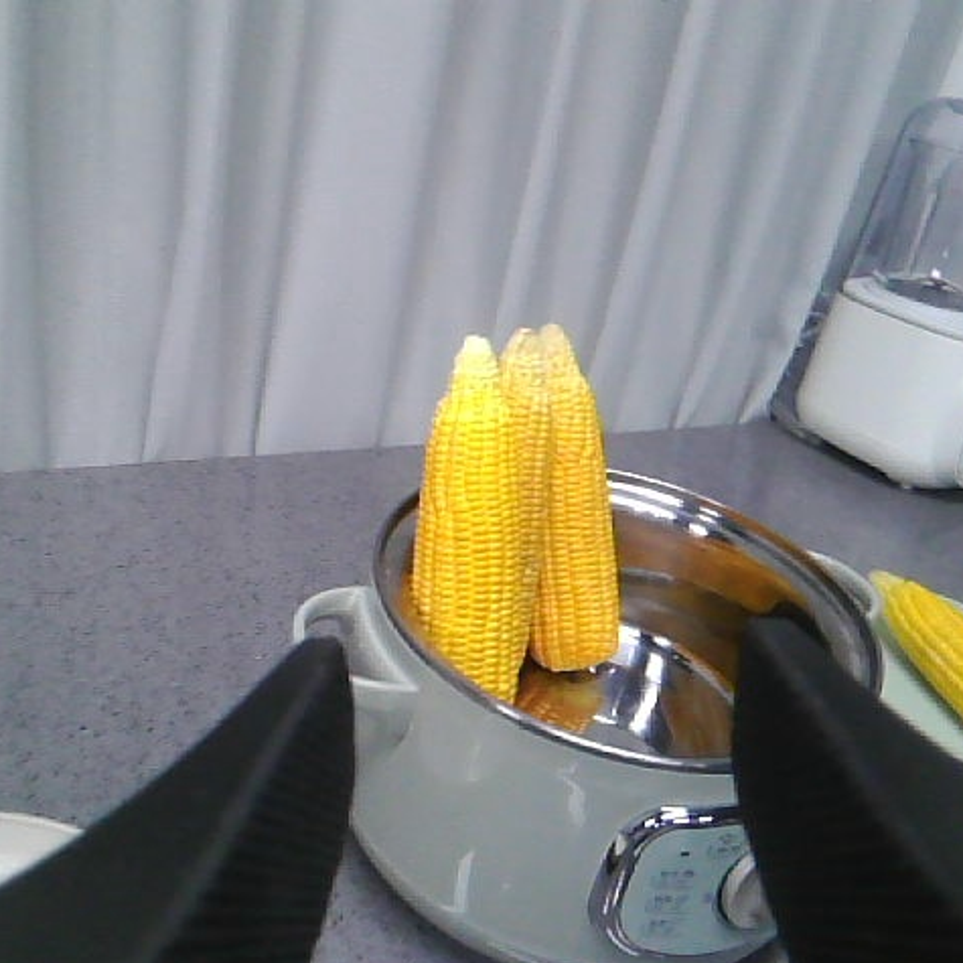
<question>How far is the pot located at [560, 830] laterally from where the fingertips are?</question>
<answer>right: 1.2 cm</answer>
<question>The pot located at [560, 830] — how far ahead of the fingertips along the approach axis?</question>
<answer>19.9 cm</answer>
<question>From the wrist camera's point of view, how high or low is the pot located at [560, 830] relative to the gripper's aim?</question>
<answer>down: 19.9 cm</answer>
